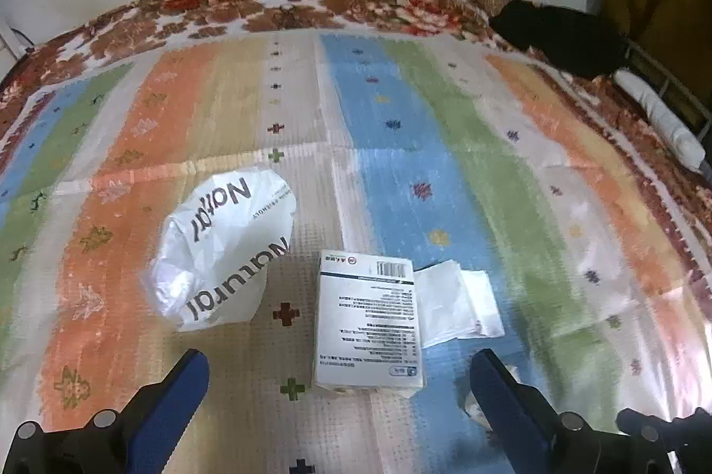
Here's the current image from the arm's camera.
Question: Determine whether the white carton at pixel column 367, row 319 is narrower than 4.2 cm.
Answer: No

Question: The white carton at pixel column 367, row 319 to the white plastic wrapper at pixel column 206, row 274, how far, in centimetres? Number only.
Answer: 10.7

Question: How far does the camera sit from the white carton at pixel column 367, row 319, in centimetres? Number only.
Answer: 21.2

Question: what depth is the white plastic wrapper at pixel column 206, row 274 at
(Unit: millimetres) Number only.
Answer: 185

